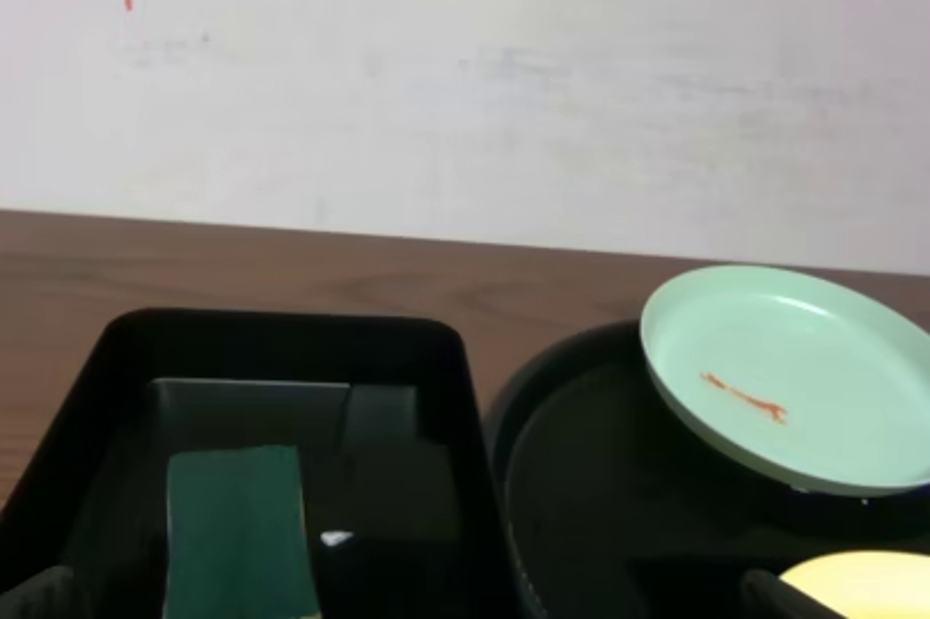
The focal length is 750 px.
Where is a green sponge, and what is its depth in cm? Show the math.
Pixel: (243, 610)
Endpoints: (169, 566), (309, 555)
Apparent span = √((309 - 169)² + (566 - 555)²) = 140 px
Real span ≈ 5.0 cm
Depth = focal length × real span / apparent span = 750 × 5.0 / 140 = 26.8 cm
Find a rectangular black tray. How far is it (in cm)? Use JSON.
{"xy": [202, 379], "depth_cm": 41.4}
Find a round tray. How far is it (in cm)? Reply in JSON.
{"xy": [644, 519], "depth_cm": 34.6}
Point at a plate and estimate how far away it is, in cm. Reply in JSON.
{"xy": [802, 377], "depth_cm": 43.6}
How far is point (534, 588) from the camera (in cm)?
30.7
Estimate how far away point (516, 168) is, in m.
0.57
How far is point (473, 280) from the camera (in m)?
0.55
